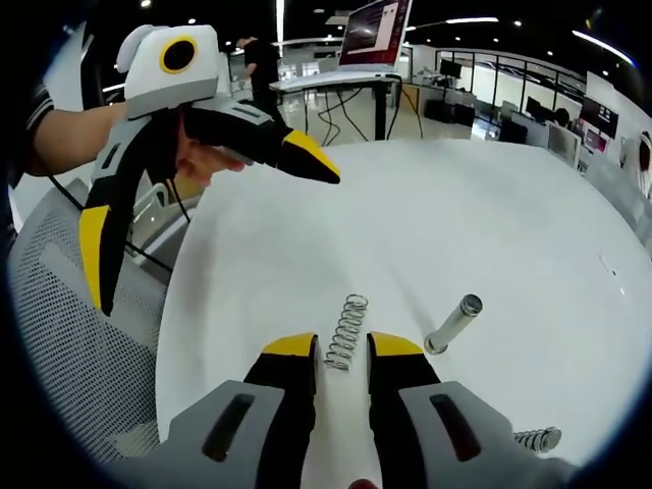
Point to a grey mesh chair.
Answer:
(92, 357)

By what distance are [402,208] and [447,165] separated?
180 mm

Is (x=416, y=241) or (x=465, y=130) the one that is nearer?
(x=416, y=241)

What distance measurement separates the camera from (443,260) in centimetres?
17.6

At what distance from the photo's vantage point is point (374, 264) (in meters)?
0.18

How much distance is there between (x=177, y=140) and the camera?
0.418 ft

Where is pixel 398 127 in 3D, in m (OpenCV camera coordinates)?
(1.072, -1.895, 3.166)

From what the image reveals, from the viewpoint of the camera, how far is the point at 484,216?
8.60 inches

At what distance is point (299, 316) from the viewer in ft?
0.49

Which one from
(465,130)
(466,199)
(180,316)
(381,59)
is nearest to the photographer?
(180,316)

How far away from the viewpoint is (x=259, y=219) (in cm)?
23.9

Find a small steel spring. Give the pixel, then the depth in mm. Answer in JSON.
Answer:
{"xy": [346, 328], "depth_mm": 137}

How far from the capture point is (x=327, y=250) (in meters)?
0.20

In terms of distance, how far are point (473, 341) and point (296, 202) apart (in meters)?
0.23

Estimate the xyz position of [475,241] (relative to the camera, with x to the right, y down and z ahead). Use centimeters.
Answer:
(14.5, 0.1, 18.9)

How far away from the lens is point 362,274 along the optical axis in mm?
173

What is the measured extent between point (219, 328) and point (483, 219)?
0.961ft

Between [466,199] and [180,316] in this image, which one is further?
[466,199]

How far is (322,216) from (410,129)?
11.926 ft

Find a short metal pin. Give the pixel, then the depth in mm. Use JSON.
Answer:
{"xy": [453, 324], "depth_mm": 93}
